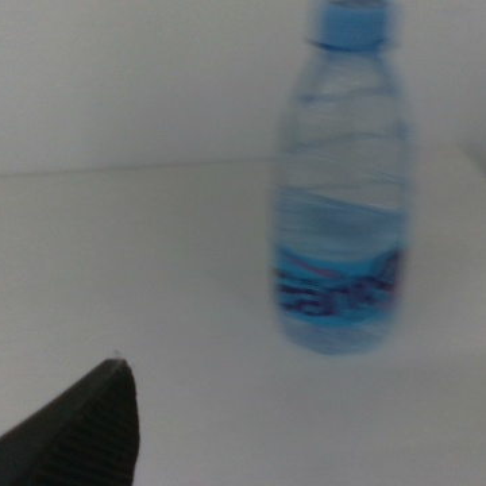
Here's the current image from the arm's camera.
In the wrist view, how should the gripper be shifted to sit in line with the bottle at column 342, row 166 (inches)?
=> Right by 0.7in, up by 0.5in.
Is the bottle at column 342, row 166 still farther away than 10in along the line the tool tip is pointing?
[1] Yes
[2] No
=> 2
